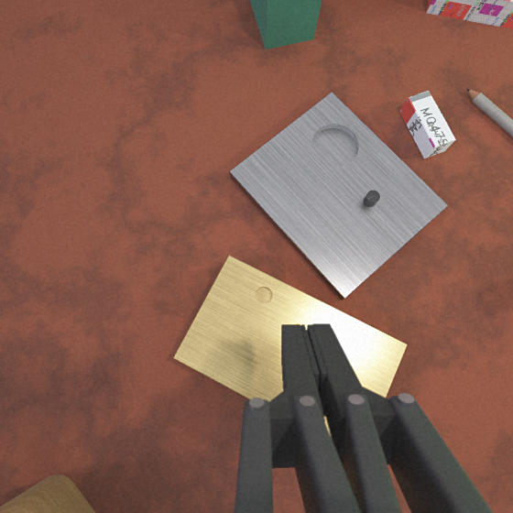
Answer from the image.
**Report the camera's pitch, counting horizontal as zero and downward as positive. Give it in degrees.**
77 deg

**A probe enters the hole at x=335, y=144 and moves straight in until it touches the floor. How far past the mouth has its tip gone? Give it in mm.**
7mm

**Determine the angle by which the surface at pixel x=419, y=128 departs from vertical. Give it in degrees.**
1 deg

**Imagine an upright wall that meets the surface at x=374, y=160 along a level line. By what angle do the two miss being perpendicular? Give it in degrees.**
0 deg

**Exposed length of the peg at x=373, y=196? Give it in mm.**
11mm

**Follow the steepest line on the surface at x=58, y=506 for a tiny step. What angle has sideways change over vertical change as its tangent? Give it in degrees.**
0 deg

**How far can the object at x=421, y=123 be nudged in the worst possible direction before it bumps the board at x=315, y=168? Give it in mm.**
24mm

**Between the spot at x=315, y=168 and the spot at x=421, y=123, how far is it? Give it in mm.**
99mm

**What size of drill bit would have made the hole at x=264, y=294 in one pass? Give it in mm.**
13mm

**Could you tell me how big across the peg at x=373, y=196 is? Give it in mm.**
11mm

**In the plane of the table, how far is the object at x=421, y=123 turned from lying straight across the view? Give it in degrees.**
69 deg

